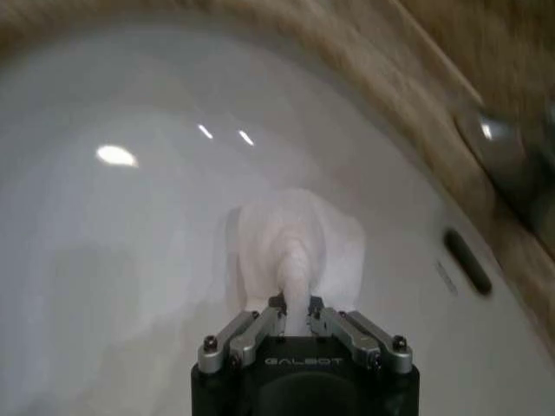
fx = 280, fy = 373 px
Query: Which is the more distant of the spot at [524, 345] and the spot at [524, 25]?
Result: the spot at [524, 25]
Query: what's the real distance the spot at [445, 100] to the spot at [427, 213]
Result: I'd say 81 millimeters.
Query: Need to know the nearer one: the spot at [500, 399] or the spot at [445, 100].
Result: The spot at [500, 399].
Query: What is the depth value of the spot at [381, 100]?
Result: Approximately 235 millimeters.
